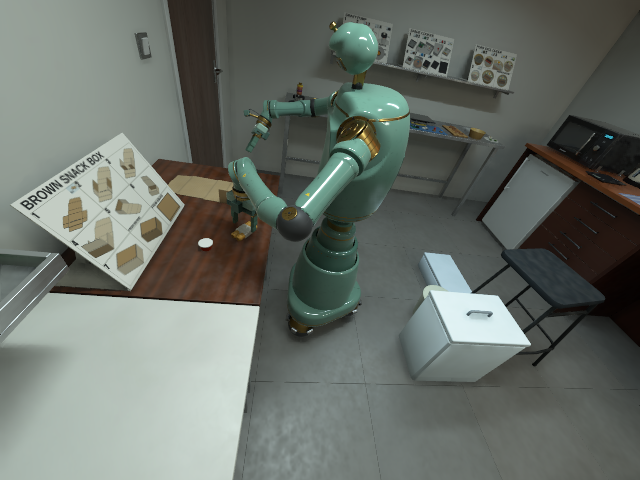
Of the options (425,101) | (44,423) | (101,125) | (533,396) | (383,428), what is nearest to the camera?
(44,423)

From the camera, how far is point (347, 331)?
64.09 inches

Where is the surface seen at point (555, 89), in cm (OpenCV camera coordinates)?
(237.6, -151.9, 257.7)

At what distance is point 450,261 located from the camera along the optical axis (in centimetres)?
211.0

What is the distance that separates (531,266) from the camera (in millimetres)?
1404

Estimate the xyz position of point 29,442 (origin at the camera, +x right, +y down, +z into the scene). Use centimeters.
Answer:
(-51.8, 36.1, 45.5)

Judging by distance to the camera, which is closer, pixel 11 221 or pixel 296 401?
pixel 11 221

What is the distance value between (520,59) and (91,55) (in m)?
3.25

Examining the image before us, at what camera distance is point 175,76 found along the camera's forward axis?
1.32 meters

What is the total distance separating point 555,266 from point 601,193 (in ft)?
3.16

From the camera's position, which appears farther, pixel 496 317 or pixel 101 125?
pixel 496 317

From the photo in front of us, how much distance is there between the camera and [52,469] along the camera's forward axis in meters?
0.44

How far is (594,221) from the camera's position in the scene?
74.24 inches

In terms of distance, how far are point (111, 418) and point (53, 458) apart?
8.5 centimetres

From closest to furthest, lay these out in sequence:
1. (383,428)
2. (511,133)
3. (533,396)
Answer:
(383,428), (533,396), (511,133)

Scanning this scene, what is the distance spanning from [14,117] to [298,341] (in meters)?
1.41

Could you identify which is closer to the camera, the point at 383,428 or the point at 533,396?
the point at 383,428

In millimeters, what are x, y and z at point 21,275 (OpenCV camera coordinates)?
(-506, 60, 433)

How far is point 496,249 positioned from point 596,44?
204.4cm

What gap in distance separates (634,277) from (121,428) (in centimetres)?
293.4

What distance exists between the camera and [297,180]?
297.9 centimetres

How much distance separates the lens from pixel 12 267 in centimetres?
44.1

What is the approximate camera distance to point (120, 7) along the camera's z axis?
894 millimetres
